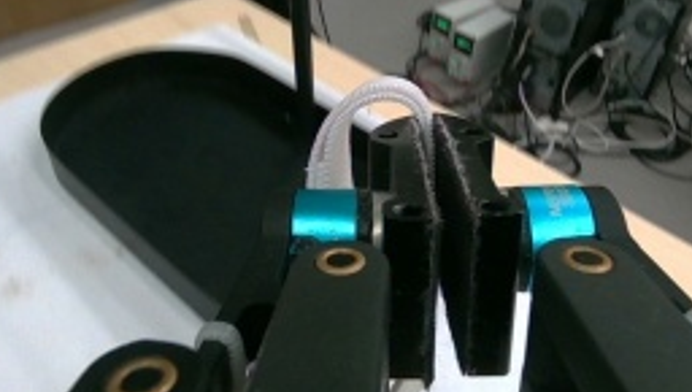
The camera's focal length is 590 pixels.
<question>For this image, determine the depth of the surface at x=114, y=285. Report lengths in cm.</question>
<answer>approximately 33.0 centimeters</answer>
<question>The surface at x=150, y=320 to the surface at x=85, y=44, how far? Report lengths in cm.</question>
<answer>approximately 34.3 centimeters</answer>
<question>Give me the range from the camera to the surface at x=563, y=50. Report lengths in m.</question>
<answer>approximately 1.475 meters</answer>
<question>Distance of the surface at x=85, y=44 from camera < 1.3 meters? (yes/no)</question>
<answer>yes</answer>
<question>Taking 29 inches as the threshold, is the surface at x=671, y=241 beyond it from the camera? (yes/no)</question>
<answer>no</answer>
